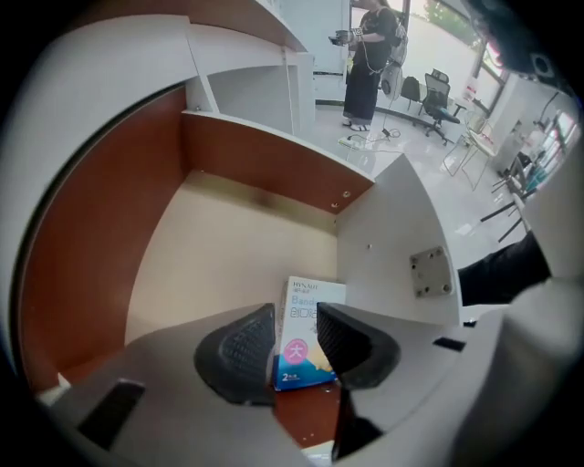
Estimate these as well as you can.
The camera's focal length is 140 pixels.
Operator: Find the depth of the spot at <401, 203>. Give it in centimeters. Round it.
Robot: Approximately 13 centimeters.
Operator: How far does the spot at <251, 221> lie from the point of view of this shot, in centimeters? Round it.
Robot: The spot at <251, 221> sits about 19 centimeters away.
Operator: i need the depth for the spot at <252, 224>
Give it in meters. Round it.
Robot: Approximately 0.19 meters.
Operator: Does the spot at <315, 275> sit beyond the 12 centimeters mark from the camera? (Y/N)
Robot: Y.
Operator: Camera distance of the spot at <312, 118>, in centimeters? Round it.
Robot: About 113 centimeters.
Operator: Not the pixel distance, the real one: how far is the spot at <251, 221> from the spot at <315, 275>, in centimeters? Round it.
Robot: It comes to 12 centimeters.
